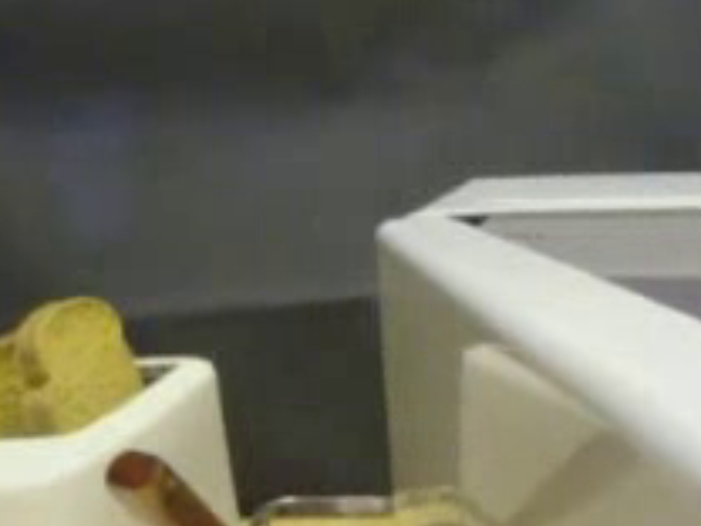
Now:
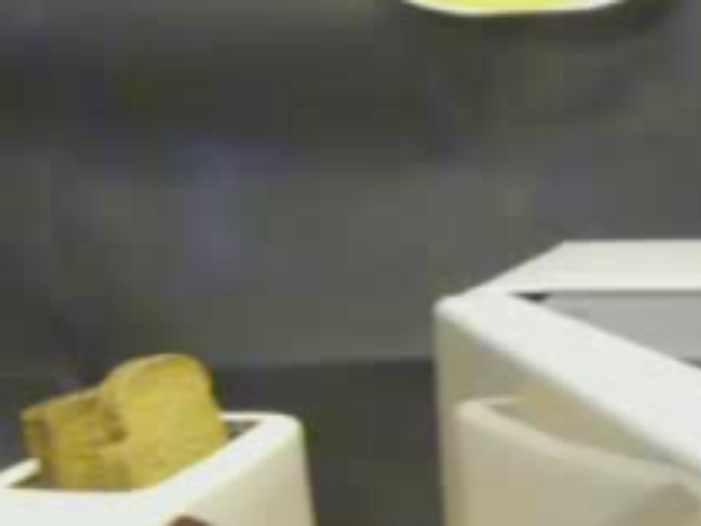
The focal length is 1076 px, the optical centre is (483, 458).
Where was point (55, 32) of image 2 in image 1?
out of view
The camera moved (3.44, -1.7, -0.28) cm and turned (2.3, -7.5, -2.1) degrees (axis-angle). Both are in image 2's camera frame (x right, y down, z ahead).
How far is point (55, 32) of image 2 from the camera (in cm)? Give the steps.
In image 1: out of view, so can't triangulate
Estimated depth ≈ 74.7 cm
